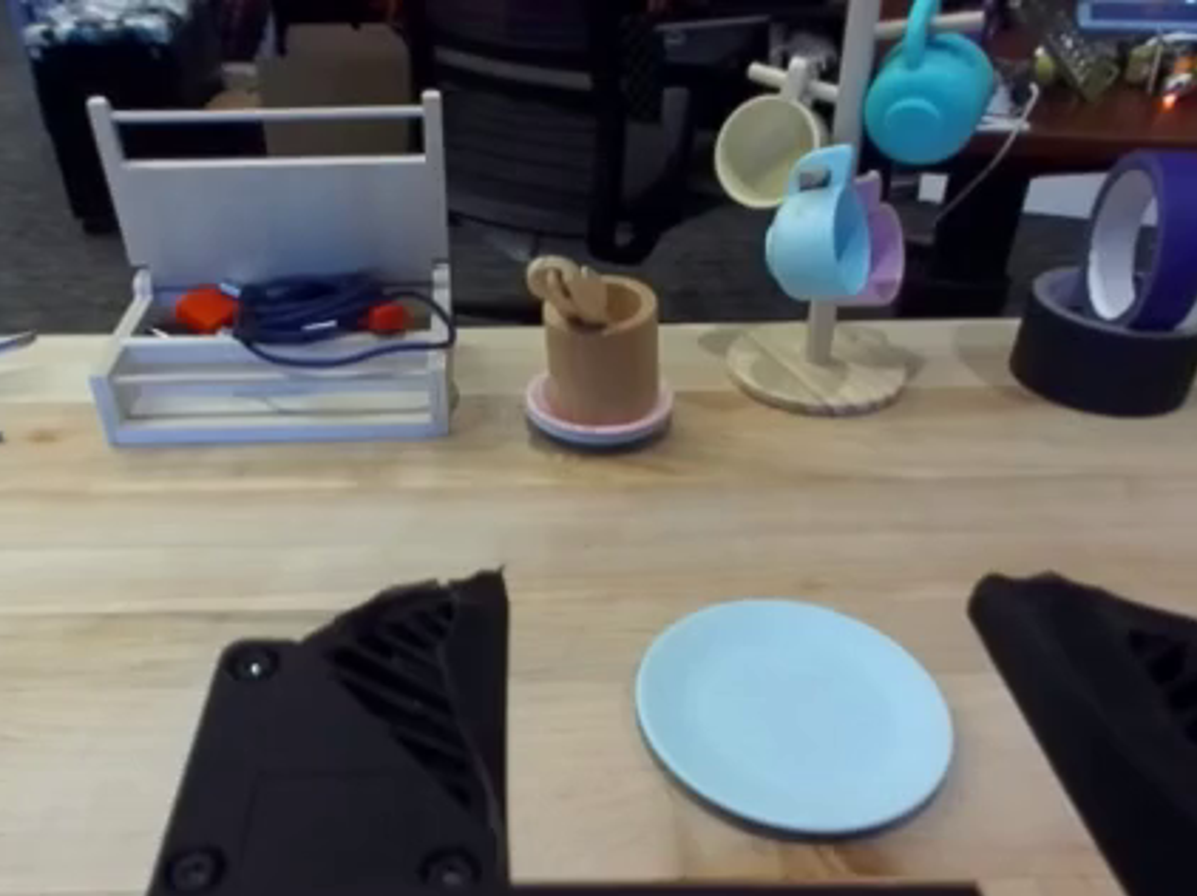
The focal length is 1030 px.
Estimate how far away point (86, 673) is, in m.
0.42
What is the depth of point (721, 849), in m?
0.35
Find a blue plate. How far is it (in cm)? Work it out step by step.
Location: (789, 707)
Edge pixels: (639, 686), (951, 749)
Apparent size = sqrt((951 - 639)^2 + (749 - 686)^2) = 318 px
Real size: about 11.3 cm
Distance = focal length * real size / apparent size = 1030 * 11.3 / 318 = 36.6 cm
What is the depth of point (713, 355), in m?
0.63
